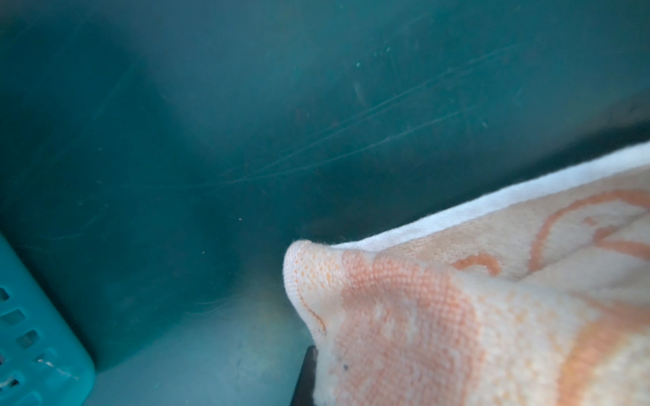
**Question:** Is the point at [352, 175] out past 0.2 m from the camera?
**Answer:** No

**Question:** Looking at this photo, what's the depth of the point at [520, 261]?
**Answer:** Depth: 8.4 cm.

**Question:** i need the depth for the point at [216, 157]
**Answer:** Approximately 9.3 cm.

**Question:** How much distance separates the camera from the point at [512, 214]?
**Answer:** That's 8.7 cm.

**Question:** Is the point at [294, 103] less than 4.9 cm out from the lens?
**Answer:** No

